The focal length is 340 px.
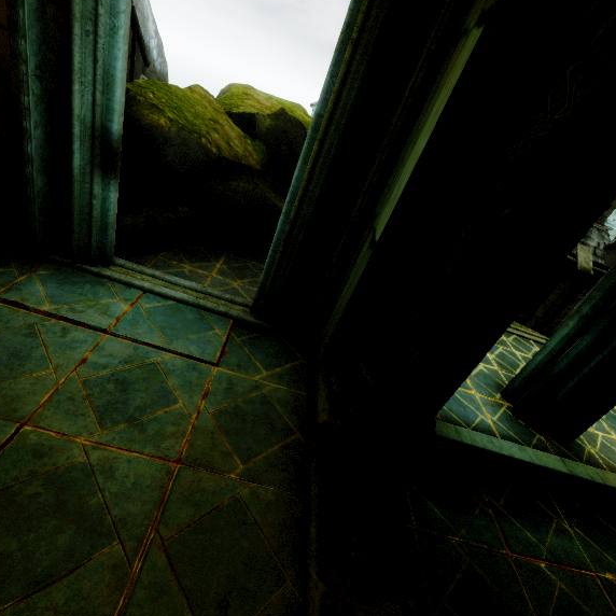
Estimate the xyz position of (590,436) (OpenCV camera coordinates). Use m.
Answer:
(4.79, 2.19, 5.99)

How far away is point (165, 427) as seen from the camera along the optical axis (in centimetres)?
274

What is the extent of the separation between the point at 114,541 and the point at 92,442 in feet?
2.37

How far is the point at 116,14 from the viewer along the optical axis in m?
2.90

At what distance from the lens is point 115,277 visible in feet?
13.0

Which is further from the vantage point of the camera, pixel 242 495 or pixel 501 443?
pixel 501 443

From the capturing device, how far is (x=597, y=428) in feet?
20.7

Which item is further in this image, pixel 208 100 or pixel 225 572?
pixel 208 100

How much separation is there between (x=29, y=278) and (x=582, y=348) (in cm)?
693

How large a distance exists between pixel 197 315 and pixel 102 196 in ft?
5.31

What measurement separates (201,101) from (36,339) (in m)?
6.50

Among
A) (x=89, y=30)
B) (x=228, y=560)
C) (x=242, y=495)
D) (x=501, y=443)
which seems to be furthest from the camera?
(x=501, y=443)

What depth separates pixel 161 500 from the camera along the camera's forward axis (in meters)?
2.29

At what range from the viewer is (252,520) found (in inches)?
92.9

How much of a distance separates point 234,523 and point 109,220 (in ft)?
11.0

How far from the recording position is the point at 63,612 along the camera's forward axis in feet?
5.59

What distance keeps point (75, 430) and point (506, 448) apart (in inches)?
196

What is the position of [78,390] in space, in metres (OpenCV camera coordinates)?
(-1.86, 0.67, 2.72)

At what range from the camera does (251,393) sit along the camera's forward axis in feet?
11.0

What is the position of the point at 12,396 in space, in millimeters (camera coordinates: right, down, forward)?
(-2203, 662, 2490)

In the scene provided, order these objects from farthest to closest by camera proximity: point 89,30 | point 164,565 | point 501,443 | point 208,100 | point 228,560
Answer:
point 208,100 > point 501,443 > point 89,30 > point 228,560 > point 164,565

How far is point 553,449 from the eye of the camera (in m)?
5.27

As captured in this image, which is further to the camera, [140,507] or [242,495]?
[242,495]
